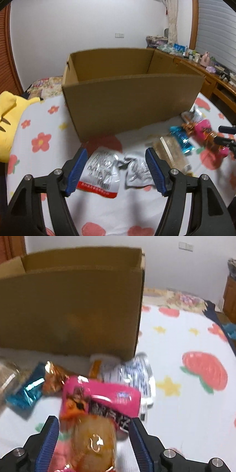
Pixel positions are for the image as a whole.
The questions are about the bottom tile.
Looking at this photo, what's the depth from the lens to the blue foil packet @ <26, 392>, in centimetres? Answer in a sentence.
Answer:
The camera's distance to the blue foil packet @ <26, 392> comes out to 15.6 cm.
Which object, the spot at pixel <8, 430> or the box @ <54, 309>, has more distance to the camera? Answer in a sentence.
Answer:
Checking the spot at pixel <8, 430> against the box @ <54, 309>, the farther from the camera turns out to be the box @ <54, 309>.
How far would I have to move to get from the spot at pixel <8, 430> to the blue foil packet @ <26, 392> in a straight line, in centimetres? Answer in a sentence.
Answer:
As the crow flies, the spot at pixel <8, 430> to the blue foil packet @ <26, 392> is 4.7 cm.
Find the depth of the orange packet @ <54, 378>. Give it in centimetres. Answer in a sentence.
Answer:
From where the picture was taken, the orange packet @ <54, 378> is about 17.1 cm away.
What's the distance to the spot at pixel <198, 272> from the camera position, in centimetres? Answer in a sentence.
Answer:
Seen from the camera, the spot at pixel <198, 272> lies at a depth of 169.0 cm.
